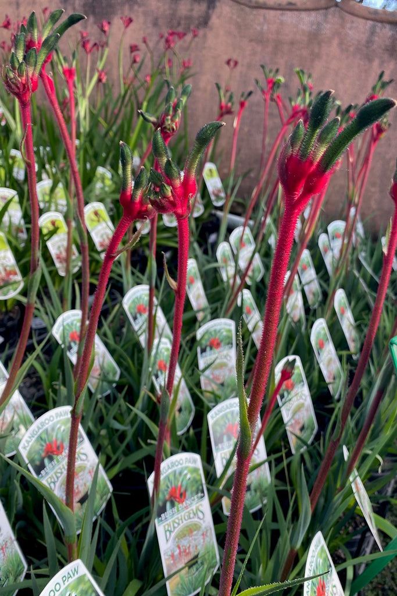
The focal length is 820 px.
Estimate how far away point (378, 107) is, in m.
0.473
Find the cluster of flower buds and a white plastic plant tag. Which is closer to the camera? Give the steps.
Cluster of flower buds: pixel (174, 180), depth ≈ 58.3 cm
White plastic plant tag: pixel (54, 461), depth ≈ 78.1 cm
Compare the depths: 58.3 < 78.1
Answer: cluster of flower buds
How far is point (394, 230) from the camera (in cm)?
67.1
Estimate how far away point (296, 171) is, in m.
0.487
